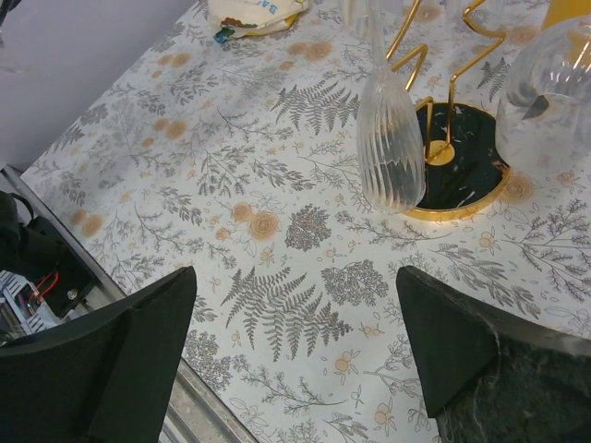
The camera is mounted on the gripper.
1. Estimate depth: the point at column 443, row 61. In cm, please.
~49.5 centimeters
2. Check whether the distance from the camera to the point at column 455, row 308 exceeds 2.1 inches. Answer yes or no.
Yes
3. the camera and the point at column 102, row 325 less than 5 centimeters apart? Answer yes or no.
No
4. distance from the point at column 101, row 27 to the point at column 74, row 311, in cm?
~56.0 centimeters
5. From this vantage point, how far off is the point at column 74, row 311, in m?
~0.491 meters
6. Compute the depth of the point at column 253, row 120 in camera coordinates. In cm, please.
~55.3 centimeters
